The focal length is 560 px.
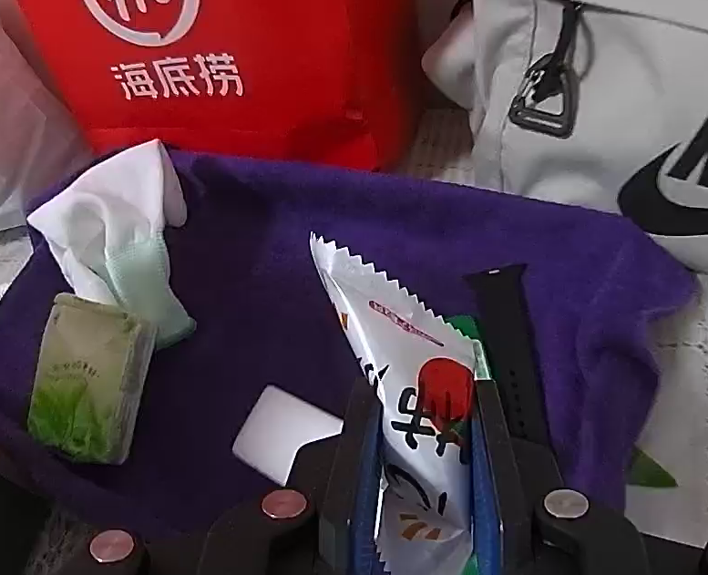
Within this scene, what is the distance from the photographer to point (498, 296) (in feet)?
0.89

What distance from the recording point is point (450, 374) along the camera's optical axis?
0.382 feet

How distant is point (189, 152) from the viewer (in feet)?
1.11

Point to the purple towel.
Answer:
(323, 227)

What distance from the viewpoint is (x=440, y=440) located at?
107 millimetres

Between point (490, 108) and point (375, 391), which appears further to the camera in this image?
point (490, 108)

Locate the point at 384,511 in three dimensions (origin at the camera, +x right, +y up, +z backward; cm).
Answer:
(0.5, -4.7, -11.0)

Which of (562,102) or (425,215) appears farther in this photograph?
(425,215)

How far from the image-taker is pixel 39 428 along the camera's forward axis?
24.0 cm

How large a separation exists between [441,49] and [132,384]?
9.38 inches

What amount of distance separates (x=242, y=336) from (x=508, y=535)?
0.752 ft

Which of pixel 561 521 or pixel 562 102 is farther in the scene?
pixel 562 102

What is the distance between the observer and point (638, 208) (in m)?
0.24

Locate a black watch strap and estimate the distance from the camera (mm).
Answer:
(505, 336), 256 mm

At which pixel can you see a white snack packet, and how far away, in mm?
(414, 400), 111 mm

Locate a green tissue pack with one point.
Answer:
(90, 391)

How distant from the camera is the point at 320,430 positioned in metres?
0.18

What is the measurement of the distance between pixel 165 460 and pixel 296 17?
21.9cm

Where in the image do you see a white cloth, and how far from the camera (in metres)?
(113, 218), 0.280 metres

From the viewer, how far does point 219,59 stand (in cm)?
27.7

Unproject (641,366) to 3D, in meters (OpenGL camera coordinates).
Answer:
(0.113, -0.033, -0.200)

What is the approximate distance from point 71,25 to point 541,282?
31.0 cm
